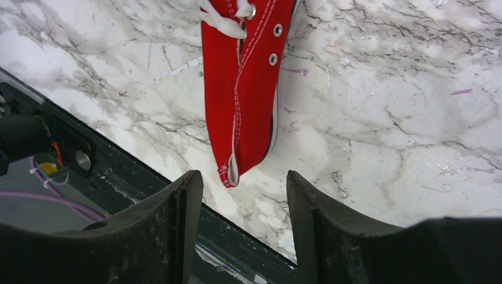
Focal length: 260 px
How far is the shoe at (244, 26) from where the picture was taken?
A. 305mm
B. 961mm
C. 541mm
D. 172mm
Answer: D
Hey, is the hand aimed at the shoe at (244, 26) to within about 20mm?
A. Yes
B. No
Answer: B
